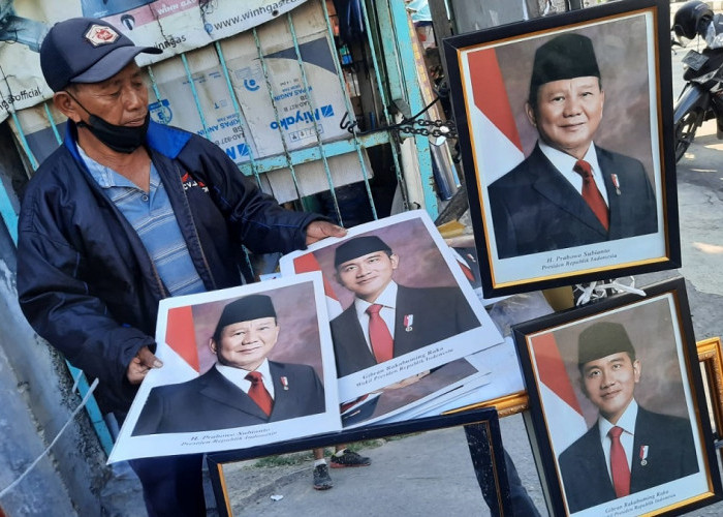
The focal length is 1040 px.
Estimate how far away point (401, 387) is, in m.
1.763
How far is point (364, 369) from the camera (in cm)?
179.6
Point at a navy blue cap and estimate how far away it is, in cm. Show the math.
Pixel: (86, 52)
Endpoints: (40, 58), (161, 50)
Size in pixels = √((161 − 40)² + (58 − 50)²) = 121 px
True size ≈ 23.7 cm
Depth = focal length × true size ÷ size in pixels = 1040 × 23.7 ÷ 121 = 203.7 cm
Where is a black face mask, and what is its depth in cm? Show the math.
Pixel: (115, 131)
Endpoints: (66, 92), (145, 141)
Size in pixels = √((145 − 66)² + (141 − 92)²) = 93 px
True size ≈ 18.6 cm
Depth = focal length × true size ÷ size in pixels = 1040 × 18.6 ÷ 93 = 208.0 cm
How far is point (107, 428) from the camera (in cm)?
292.5
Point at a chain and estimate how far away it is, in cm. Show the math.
Pixel: (409, 125)
Endpoints: (339, 125), (456, 126)
Size in pixels = √((456 − 339)² + (126 − 125)²) = 117 px
True size ≈ 29.0 cm
Depth = focal length × true size ÷ size in pixels = 1040 × 29.0 ÷ 117 = 257.8 cm
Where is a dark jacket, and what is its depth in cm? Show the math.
Pixel: (115, 263)
Endpoints: (26, 314), (249, 182)
Size in pixels = √((249 − 26)² + (314 − 182)²) = 259 px
True size ≈ 52.4 cm
Depth = focal length × true size ÷ size in pixels = 1040 × 52.4 ÷ 259 = 210.4 cm
